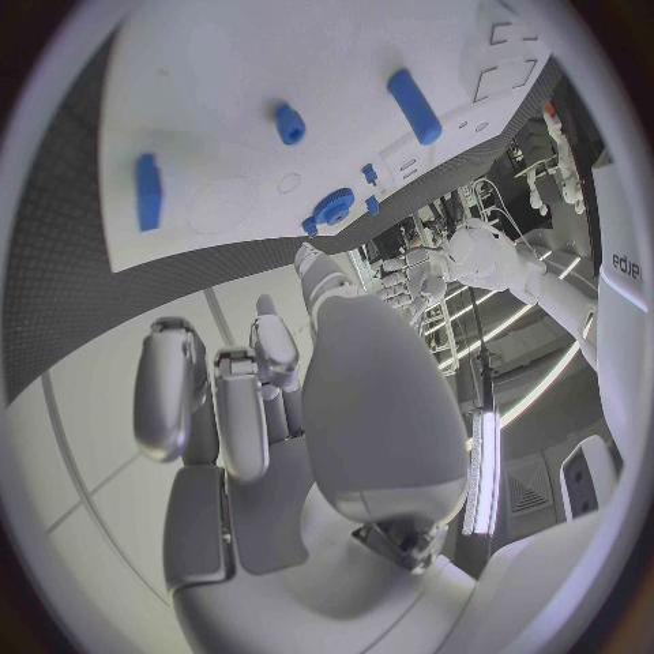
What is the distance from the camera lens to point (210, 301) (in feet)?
3.08

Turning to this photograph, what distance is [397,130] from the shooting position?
0.440 feet

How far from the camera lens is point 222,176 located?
100mm

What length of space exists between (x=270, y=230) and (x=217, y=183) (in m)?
0.12

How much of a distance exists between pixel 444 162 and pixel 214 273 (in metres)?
0.43

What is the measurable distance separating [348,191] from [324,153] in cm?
9.2

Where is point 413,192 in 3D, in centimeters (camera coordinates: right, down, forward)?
(22.2, -26.3, 36.9)

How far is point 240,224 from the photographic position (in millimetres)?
169

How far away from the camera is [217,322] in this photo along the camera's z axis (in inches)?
37.35

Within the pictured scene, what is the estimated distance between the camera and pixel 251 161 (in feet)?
0.34

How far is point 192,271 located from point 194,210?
0.366 ft

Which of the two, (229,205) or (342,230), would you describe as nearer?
(229,205)

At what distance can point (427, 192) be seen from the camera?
41.3 cm

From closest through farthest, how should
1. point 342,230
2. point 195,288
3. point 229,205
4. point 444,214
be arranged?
point 229,205
point 195,288
point 342,230
point 444,214

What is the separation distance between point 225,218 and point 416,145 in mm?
218

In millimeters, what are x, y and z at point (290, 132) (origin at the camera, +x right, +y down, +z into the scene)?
(-15, -77, 70)

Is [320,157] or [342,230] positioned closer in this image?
[320,157]

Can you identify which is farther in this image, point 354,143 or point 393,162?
point 393,162

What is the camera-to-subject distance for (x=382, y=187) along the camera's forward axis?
0.26m

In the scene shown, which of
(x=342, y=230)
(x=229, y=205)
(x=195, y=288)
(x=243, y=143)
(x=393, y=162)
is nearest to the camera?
(x=243, y=143)

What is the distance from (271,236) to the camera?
243 millimetres

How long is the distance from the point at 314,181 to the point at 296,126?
112mm

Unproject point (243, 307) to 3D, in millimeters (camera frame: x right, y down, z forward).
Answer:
(-487, -100, 1070)
